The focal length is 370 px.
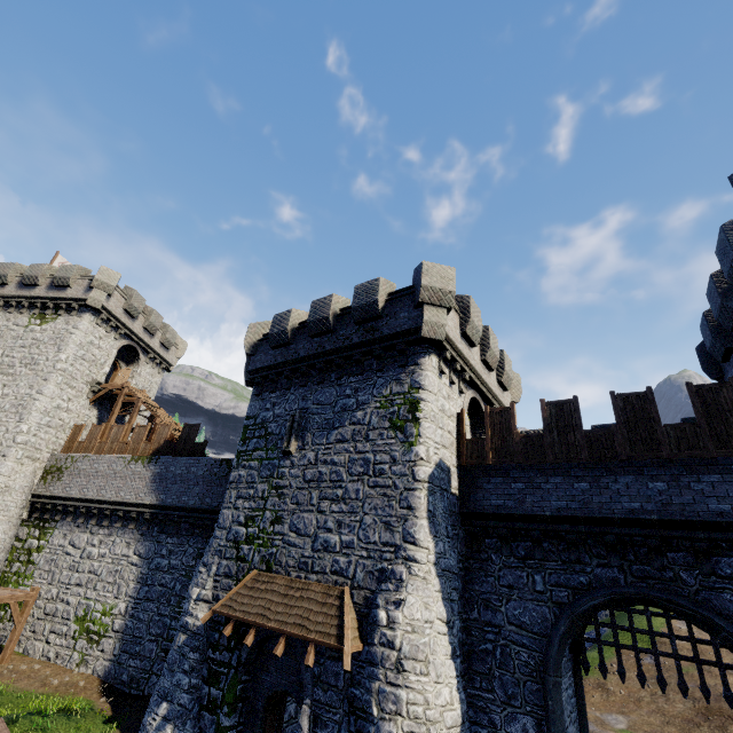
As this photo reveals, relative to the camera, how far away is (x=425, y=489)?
11359 mm

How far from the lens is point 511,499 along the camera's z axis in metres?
12.3

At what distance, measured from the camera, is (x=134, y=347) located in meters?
30.8

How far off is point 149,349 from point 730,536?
120 feet

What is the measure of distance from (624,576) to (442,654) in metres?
5.56

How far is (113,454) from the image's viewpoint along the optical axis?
75.5 feet

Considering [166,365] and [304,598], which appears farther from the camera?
[166,365]

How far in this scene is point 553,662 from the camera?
10.2 m

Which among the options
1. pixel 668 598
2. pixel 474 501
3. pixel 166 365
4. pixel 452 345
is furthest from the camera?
pixel 166 365

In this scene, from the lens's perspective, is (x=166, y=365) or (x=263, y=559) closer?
(x=263, y=559)

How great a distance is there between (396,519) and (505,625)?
4704mm

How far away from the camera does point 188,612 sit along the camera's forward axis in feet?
46.0

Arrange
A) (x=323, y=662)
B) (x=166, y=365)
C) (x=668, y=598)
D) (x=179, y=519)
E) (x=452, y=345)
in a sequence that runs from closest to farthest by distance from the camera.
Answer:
(x=668, y=598) → (x=323, y=662) → (x=452, y=345) → (x=179, y=519) → (x=166, y=365)

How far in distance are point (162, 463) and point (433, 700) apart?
17.8 meters

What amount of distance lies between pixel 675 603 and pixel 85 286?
35314 millimetres

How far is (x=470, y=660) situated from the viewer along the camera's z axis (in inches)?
449

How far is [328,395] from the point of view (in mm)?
15297

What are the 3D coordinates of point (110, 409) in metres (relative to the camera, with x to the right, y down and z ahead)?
(-19.99, 3.35, 28.62)

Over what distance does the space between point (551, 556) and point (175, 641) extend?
13838 millimetres

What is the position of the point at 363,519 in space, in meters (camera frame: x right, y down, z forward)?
(-0.09, 4.96, 11.90)

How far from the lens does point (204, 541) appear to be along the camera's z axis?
18.1 m

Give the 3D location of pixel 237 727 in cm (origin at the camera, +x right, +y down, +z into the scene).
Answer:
(-406, 1138, 1155)

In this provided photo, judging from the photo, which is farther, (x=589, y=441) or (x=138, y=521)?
(x=138, y=521)
